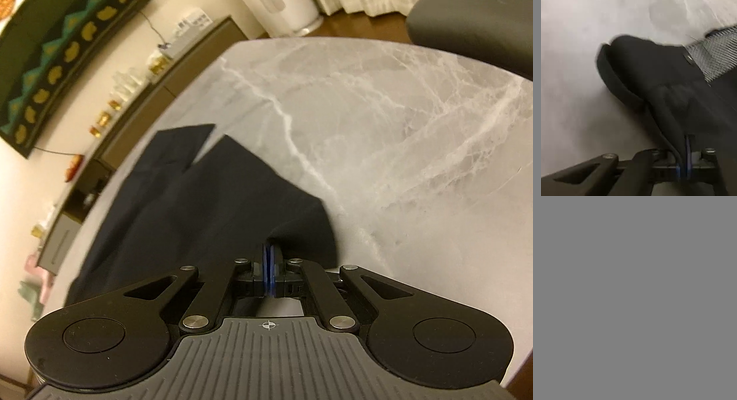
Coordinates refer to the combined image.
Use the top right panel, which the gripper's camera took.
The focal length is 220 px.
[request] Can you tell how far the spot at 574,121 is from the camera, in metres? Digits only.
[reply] 0.142
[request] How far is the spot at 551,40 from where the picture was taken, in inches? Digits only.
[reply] 6.3
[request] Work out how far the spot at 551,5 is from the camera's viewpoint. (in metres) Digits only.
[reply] 0.174
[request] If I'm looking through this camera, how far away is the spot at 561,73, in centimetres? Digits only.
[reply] 15.2
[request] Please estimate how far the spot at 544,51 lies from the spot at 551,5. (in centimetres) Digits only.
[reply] 5.2
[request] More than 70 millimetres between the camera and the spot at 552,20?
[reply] yes
